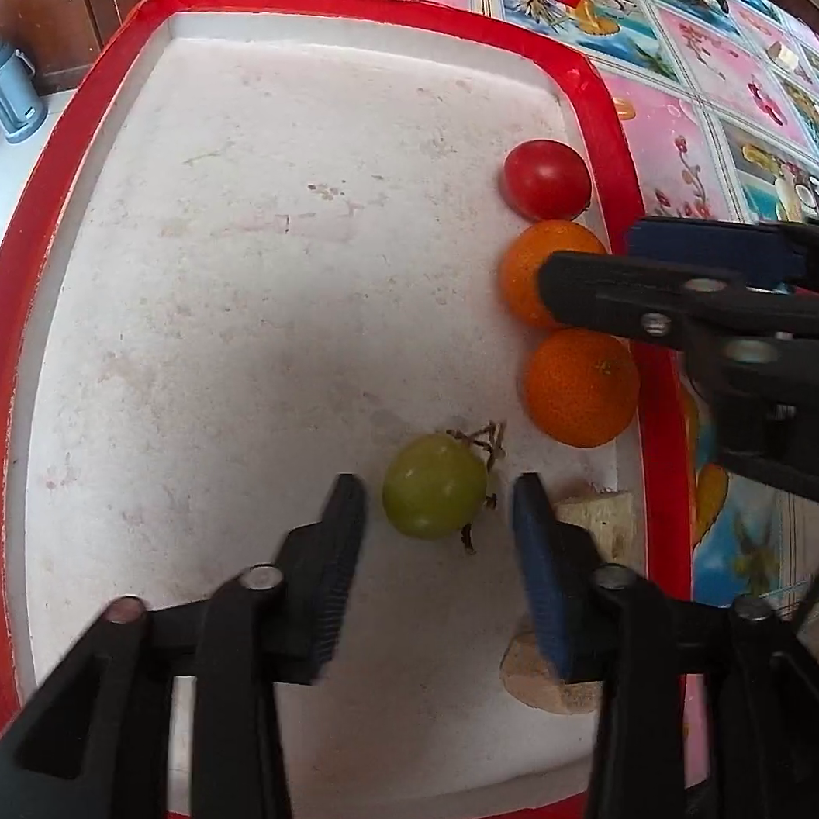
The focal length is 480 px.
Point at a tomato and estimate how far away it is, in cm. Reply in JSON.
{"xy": [544, 174], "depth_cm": 15.2}
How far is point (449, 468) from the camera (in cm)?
11.0
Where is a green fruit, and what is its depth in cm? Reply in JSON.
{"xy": [437, 478], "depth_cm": 10.9}
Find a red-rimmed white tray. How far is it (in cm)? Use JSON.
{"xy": [243, 289], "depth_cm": 13.5}
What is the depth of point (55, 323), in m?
0.115
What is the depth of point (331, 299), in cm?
14.2
